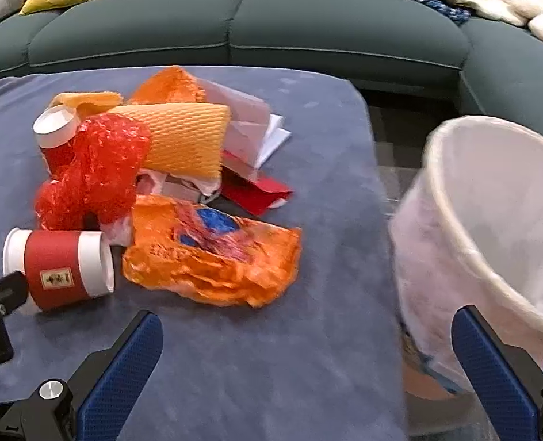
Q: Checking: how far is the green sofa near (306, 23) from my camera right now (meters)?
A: 0.858m
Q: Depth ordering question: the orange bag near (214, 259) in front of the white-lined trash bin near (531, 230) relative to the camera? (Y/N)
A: Y
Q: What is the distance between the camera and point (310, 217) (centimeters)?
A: 33.5cm
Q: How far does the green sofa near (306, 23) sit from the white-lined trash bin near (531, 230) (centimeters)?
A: 78.1cm
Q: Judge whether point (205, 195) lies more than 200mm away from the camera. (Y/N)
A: Y
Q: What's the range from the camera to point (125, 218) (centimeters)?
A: 29.1cm
